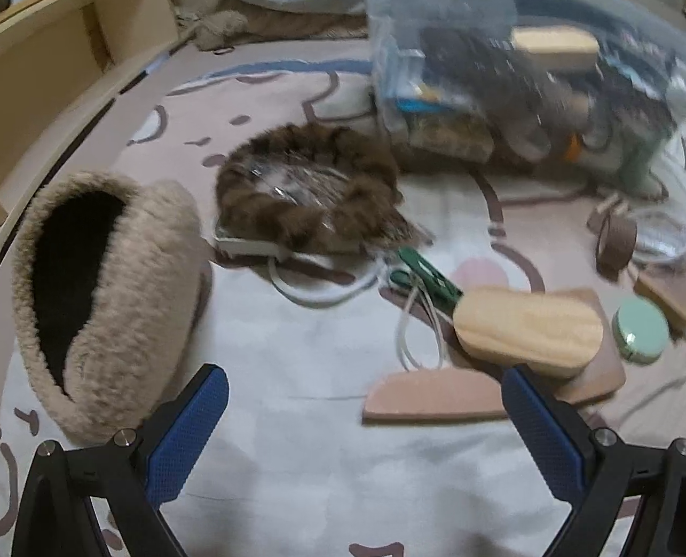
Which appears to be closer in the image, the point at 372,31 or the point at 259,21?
the point at 372,31

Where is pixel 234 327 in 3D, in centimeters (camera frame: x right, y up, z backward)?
(-6.9, -3.1, -19.8)

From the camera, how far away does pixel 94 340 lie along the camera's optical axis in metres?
0.100

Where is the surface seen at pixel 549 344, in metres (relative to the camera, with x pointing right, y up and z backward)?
(0.105, -0.035, -0.142)

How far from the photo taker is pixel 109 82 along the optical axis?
0.529m

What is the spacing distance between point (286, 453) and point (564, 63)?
33.8 centimetres

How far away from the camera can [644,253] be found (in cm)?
18.6

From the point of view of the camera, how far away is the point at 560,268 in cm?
20.7

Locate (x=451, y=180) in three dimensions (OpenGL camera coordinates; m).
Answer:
(0.097, 0.088, -0.275)

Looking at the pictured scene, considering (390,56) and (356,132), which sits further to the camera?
(356,132)

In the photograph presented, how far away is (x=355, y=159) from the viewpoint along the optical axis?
0.252 metres

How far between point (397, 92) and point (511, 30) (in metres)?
0.112

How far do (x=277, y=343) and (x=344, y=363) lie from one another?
4.2cm

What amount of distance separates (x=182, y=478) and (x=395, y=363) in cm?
13.2

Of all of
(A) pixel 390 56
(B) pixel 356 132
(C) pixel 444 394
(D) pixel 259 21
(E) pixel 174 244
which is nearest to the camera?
(E) pixel 174 244

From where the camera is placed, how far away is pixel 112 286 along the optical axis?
0.346 ft

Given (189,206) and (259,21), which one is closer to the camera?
(189,206)

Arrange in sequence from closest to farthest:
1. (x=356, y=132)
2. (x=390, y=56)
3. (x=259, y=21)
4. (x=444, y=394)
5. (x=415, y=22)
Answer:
1. (x=444, y=394)
2. (x=415, y=22)
3. (x=390, y=56)
4. (x=356, y=132)
5. (x=259, y=21)

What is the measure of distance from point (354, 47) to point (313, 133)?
0.420 meters

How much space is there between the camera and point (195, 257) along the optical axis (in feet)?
0.531

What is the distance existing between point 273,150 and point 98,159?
10.98 inches

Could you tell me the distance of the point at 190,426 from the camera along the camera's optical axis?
0.082 meters

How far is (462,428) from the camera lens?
0.503 feet
